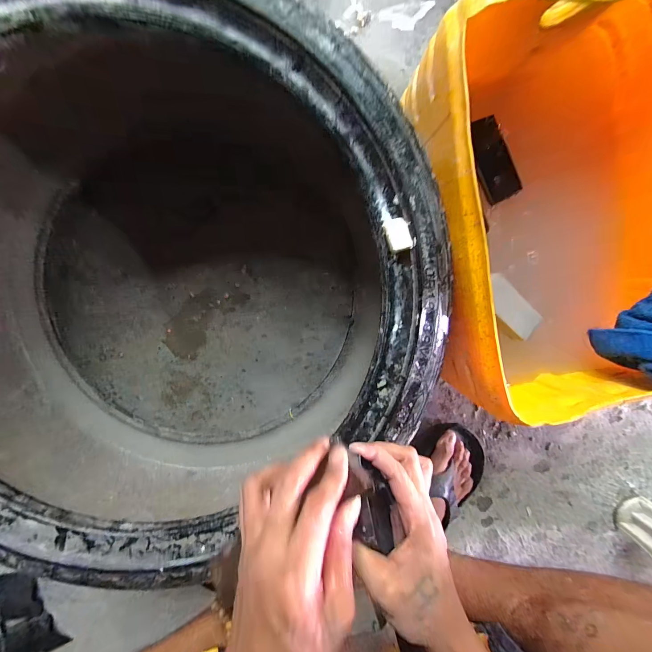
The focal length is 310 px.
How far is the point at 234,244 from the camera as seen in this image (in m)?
0.483

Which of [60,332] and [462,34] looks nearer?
[462,34]

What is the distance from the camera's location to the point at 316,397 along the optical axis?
1.629ft

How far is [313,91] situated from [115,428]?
1.856 feet

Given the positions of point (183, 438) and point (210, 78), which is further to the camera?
point (183, 438)

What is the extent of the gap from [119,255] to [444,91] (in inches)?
18.81

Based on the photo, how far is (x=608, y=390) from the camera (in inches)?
12.72

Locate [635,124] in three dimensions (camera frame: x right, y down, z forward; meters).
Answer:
(0.348, -0.227, 0.344)

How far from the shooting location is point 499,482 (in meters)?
0.559

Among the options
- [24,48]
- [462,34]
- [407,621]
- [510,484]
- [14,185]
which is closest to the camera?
[407,621]

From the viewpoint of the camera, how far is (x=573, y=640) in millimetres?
267

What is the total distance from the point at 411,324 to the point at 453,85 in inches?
8.20

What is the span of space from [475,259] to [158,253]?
44.6 cm

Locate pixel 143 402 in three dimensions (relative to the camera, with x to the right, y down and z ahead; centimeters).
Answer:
(-30.3, 12.8, 50.9)

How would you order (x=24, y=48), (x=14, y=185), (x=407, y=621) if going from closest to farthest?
(x=407, y=621)
(x=24, y=48)
(x=14, y=185)

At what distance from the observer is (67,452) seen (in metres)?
0.443

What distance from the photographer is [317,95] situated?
258 mm

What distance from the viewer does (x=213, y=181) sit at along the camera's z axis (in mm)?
453

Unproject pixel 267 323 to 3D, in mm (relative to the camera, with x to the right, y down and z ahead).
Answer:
(-97, -4, 508)

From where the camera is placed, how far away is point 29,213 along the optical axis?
0.444 meters

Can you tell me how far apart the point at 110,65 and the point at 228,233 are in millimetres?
230

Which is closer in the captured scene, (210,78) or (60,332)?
(210,78)

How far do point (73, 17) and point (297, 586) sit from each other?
1.438 feet
